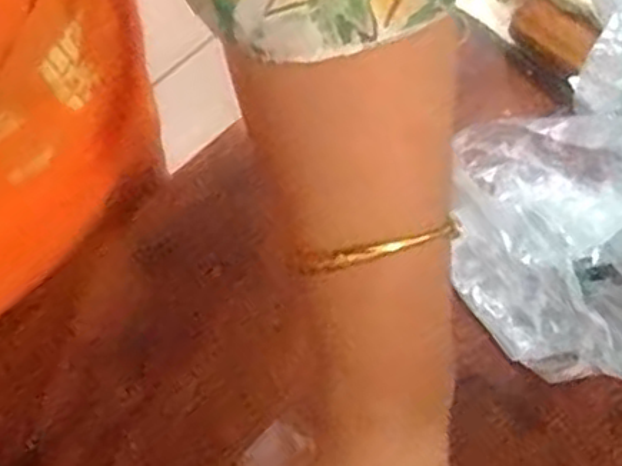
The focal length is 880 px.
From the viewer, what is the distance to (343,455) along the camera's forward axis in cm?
30.5

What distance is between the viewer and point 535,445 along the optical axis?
47.5cm

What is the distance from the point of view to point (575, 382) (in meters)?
0.484

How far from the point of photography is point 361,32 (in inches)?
11.19

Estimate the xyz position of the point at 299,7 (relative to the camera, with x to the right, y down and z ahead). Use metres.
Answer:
(-0.003, -0.072, 0.287)

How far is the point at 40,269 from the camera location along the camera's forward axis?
568mm

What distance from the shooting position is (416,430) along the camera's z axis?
11.96 inches

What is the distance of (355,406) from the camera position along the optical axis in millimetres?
305

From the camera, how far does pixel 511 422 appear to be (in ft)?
1.574

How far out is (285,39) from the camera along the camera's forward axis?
29.1 cm
